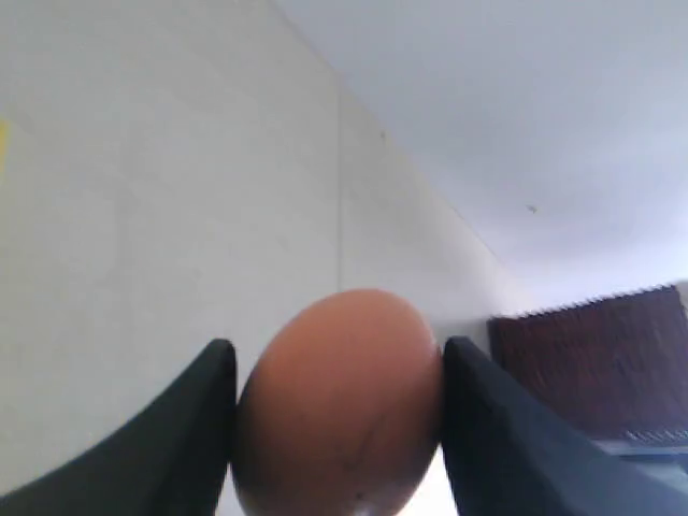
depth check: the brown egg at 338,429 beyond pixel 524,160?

Nope

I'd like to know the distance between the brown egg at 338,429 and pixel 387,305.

0.027 m

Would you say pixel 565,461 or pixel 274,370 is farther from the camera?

Pixel 274,370

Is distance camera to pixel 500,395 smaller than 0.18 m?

Yep

